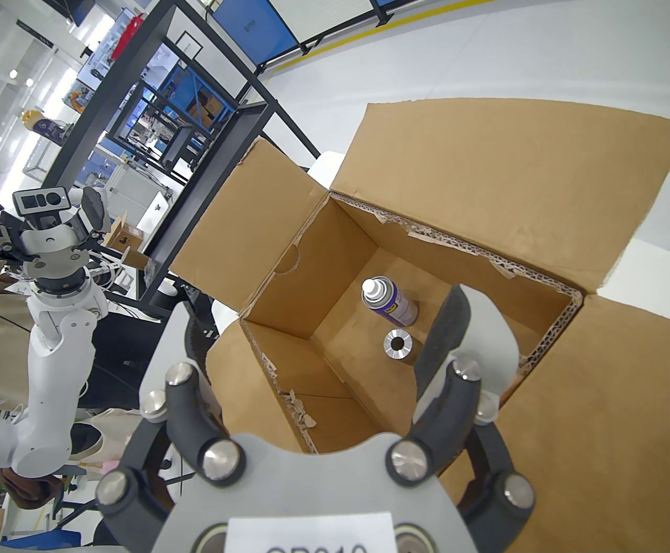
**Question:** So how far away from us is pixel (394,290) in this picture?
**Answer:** 0.309 m.

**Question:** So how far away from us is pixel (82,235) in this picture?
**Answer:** 0.300 m.

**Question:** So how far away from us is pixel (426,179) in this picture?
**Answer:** 0.248 m.

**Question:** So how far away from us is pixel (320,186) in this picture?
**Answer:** 0.365 m.

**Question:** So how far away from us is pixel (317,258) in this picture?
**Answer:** 0.401 m.

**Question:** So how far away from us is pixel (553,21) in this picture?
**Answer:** 1.143 m.

